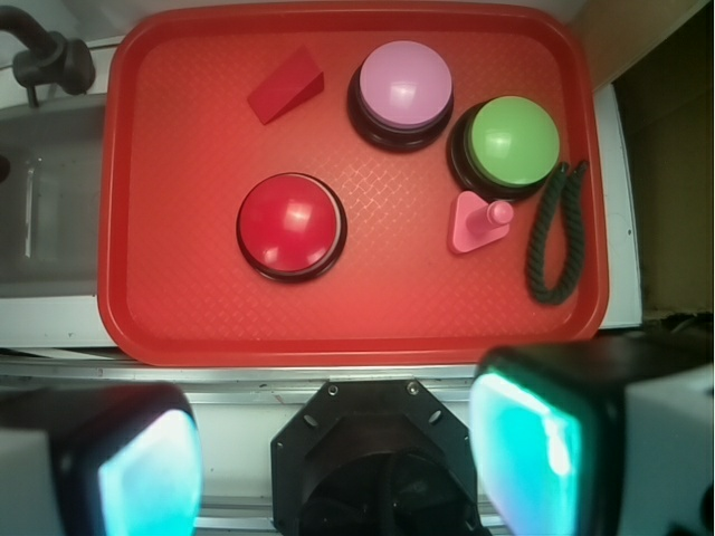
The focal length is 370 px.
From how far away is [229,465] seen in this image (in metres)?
0.28

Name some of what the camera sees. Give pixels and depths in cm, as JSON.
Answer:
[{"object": "red tray", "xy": [178, 312], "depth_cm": 29.3}, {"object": "small red wedge block", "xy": [285, 85], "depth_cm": 29.1}, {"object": "pink-domed button", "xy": [404, 87], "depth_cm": 27.2}, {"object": "red button", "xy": [291, 223], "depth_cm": 26.3}, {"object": "pink peg", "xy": [484, 221], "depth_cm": 27.5}, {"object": "green-domed button", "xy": [513, 142], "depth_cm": 27.0}]

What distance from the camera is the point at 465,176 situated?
289mm

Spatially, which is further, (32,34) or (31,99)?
(31,99)

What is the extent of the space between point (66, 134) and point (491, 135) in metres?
0.36

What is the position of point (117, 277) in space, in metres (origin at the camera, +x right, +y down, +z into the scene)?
(-0.177, 0.003, 0.287)

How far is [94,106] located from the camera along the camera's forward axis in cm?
31.0

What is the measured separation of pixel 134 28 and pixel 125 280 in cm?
21.9

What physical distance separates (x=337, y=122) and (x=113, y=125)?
7.25 inches

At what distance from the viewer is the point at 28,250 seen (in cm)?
30.5

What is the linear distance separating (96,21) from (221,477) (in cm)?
40.2

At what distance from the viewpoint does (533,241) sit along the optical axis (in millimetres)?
294

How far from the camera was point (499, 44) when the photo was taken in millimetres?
311

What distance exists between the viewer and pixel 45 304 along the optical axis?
30.0cm

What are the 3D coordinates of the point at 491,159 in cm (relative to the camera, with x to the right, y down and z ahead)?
(11.3, -8.5, 27.1)

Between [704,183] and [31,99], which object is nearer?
[704,183]

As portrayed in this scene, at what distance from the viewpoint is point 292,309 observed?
294mm
